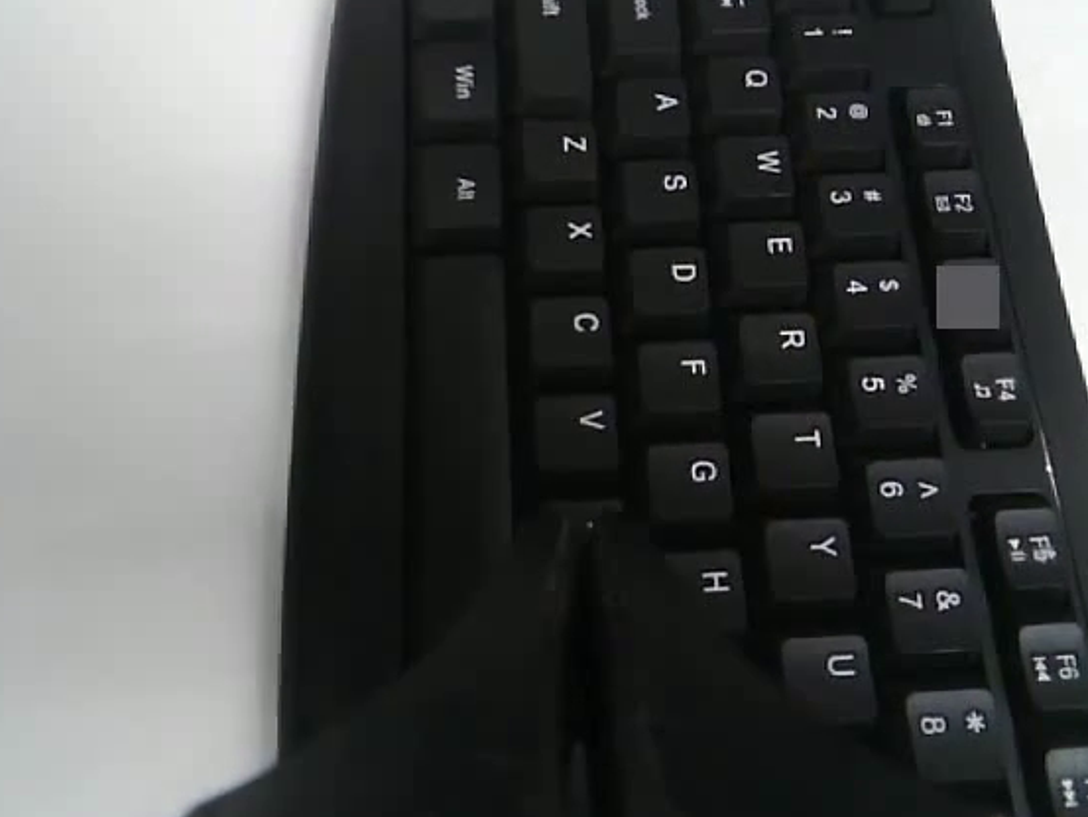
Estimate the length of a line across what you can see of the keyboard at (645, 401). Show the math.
Actual size ≈ 14.4 cm
Opposite edges: (298, 401), (1087, 401)
Size in pixels = 1087 − 298 = 789 px
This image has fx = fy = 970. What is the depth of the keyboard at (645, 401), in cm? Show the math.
Depth = focal length × actual size / size in pixels = 970 × 14.4 / 789 = 17.7 cm
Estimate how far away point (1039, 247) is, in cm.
18.9
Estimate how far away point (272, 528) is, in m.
0.177
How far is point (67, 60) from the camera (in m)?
0.209
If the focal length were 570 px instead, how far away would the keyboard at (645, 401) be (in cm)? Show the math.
Depth = focal length × actual size / size in pixels = 570 × 14.4 / 789 = 10.4 cm
